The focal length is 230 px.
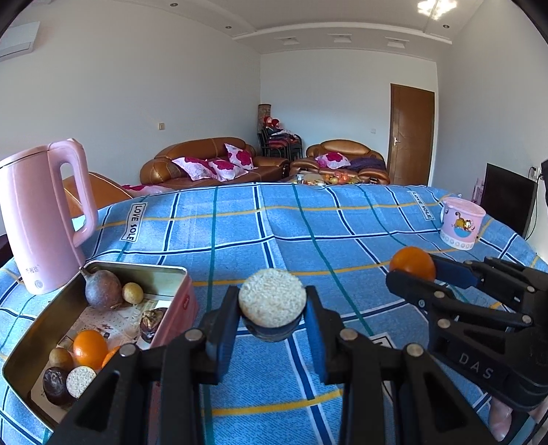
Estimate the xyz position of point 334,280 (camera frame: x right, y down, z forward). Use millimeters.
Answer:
(75, 71, 265)

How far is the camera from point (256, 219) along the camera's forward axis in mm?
384

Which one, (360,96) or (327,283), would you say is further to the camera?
(360,96)

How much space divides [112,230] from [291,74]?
182.32 inches

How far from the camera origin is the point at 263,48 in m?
3.536

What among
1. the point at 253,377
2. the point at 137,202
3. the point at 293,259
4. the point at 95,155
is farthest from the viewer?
the point at 95,155

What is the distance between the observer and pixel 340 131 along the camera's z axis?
388.1cm

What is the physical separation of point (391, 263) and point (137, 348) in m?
0.166

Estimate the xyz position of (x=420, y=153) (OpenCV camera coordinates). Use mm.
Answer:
(2778, -1363, 3464)

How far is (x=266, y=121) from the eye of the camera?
3937mm

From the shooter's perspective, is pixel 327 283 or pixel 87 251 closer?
pixel 327 283

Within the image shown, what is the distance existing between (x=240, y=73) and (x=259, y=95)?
78.1 centimetres

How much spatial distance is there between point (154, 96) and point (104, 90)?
688 mm

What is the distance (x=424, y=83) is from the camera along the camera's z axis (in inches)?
114.04

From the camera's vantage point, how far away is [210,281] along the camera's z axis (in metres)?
0.259

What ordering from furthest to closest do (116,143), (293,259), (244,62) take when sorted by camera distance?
1. (244,62)
2. (116,143)
3. (293,259)

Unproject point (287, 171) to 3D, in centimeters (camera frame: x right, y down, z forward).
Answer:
(21.4, -81.8, 352.1)

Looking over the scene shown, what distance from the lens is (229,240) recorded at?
0.339m

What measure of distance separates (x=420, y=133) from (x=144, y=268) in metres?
4.607

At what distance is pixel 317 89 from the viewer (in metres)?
3.748

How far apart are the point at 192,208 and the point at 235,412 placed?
345mm

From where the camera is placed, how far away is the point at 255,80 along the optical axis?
391.1 centimetres

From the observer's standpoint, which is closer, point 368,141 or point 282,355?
point 282,355
